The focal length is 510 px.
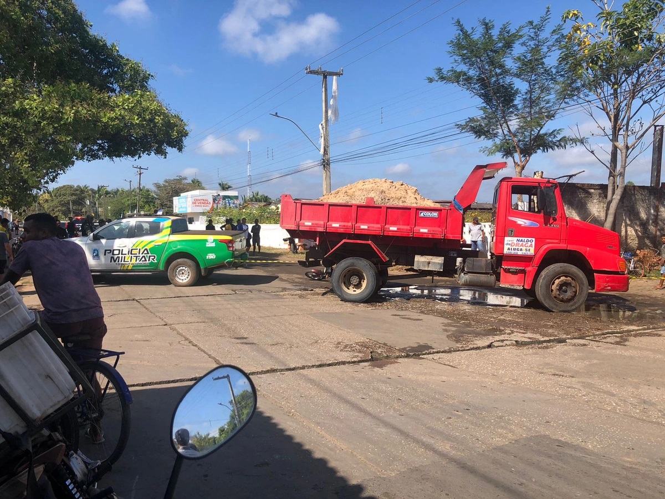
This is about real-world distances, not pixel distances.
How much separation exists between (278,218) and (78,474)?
33310 millimetres

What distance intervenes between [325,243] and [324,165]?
1276 centimetres

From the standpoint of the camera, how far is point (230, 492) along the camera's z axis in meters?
3.40

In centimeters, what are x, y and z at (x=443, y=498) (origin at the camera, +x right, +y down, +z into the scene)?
(72, 162, 334)

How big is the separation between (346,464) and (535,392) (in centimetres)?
279

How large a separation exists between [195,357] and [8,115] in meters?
9.79

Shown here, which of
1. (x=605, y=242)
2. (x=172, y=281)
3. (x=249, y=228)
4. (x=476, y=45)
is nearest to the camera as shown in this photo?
(x=605, y=242)

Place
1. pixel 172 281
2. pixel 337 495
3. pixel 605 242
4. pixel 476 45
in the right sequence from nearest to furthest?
1. pixel 337 495
2. pixel 605 242
3. pixel 172 281
4. pixel 476 45

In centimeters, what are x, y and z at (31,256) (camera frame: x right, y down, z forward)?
(-227, 5, 386)

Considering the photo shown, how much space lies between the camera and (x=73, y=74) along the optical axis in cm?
1553

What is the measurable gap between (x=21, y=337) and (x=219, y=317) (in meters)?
6.81

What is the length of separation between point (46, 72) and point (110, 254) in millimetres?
6085

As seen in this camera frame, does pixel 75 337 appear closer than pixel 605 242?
Yes

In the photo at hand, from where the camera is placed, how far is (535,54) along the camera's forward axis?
17.6 metres

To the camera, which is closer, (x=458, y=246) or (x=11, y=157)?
(x=458, y=246)

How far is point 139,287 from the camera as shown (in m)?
12.7

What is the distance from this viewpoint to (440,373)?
20.4 ft

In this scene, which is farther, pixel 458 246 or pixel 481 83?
pixel 481 83

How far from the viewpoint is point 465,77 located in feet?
62.0

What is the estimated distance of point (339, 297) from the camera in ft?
37.8

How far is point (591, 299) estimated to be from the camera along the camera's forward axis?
13078 mm

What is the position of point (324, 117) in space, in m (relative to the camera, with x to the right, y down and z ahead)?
(-0.38, -6.23, 24.11)

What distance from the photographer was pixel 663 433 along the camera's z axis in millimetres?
4566
